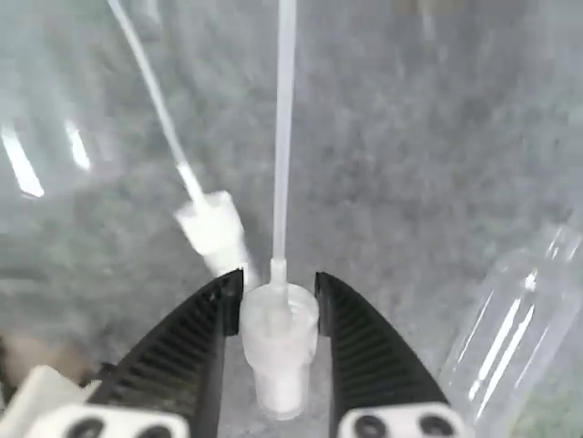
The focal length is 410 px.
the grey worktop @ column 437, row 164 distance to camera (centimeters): 19.5
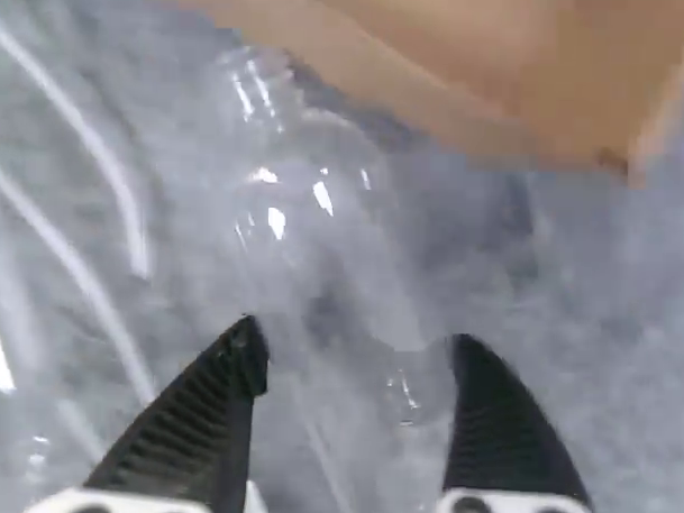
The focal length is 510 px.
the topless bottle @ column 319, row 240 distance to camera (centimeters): 13.7
